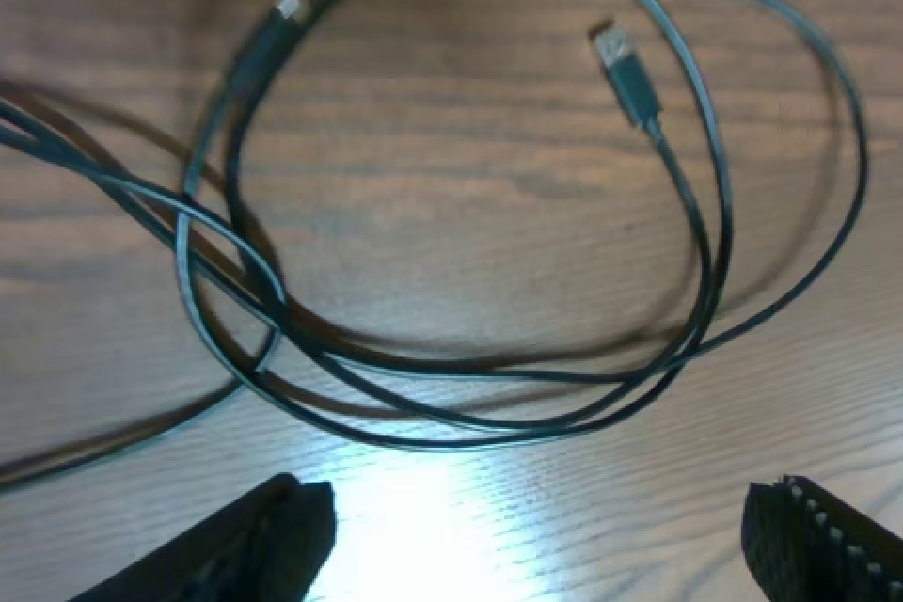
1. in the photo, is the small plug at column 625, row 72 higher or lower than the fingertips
higher
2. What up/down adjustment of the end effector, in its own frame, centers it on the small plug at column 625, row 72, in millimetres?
up by 45
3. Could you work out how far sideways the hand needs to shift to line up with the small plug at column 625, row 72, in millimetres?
right by 35
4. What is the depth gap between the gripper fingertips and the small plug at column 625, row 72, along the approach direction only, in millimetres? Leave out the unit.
192
